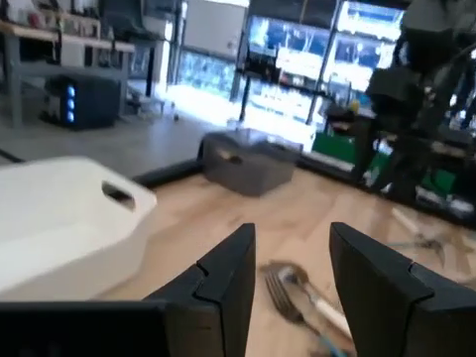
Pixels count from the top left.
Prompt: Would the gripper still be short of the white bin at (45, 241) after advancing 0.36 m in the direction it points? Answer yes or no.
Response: No.

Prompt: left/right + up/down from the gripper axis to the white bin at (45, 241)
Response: You'd move 24.3 cm left and 12.0 cm down.

